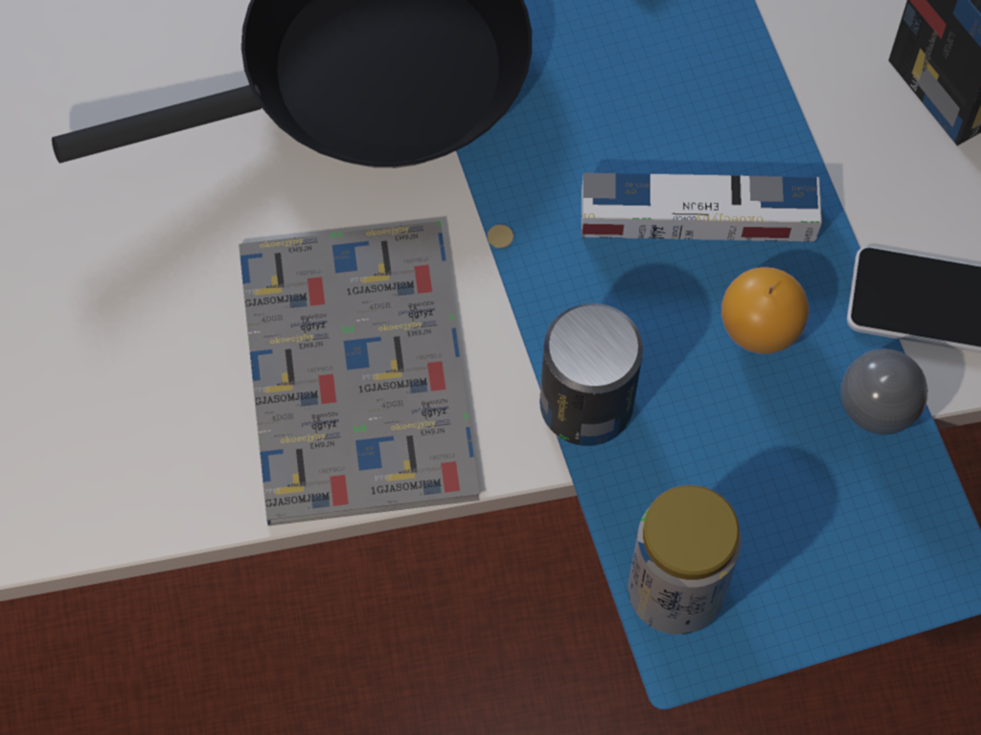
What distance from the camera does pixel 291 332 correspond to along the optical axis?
6.065 feet

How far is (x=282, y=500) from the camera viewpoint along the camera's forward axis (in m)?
1.789

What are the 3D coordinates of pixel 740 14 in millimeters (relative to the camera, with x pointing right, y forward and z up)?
(213, 1992, 301)

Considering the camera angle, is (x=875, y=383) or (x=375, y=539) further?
(x=375, y=539)

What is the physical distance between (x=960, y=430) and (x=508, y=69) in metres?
0.804

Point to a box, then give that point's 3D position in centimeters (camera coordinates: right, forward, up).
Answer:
(700,207), at (16.9, 187.4, 12.9)

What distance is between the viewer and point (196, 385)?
1.843 m

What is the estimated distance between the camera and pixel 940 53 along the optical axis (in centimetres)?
188.6

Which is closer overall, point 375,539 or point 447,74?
point 447,74

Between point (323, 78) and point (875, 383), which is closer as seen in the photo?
point (875, 383)

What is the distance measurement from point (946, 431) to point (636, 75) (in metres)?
0.720

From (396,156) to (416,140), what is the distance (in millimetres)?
23

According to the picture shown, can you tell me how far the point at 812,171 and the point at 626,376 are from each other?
0.309 m

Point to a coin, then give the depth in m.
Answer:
(500, 236), 1.897 m

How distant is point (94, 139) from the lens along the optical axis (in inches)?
73.00

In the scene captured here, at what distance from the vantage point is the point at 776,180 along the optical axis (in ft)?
6.185

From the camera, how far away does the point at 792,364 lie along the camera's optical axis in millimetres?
1855

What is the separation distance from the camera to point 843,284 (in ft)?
6.186

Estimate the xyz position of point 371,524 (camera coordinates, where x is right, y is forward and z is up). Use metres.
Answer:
(-0.092, 1.805, -0.122)
